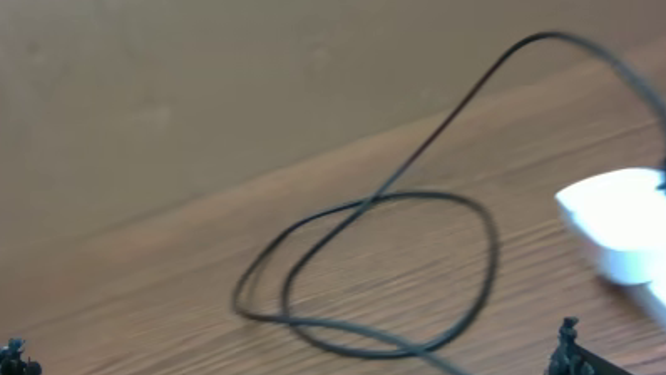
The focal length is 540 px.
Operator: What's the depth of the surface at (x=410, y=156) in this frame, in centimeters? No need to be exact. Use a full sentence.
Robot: From the lens, the surface at (x=410, y=156) is about 56 centimeters away.
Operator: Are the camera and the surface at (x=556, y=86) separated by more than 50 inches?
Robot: nope
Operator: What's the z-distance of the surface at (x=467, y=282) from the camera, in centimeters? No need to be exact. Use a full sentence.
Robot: The range from the camera to the surface at (x=467, y=282) is 38 centimeters.
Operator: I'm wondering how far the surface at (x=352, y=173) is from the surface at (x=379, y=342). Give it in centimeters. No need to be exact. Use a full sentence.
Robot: The straight-line distance between the surface at (x=379, y=342) and the surface at (x=352, y=173) is 24 centimeters.
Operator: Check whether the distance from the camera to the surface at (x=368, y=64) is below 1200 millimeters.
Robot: yep
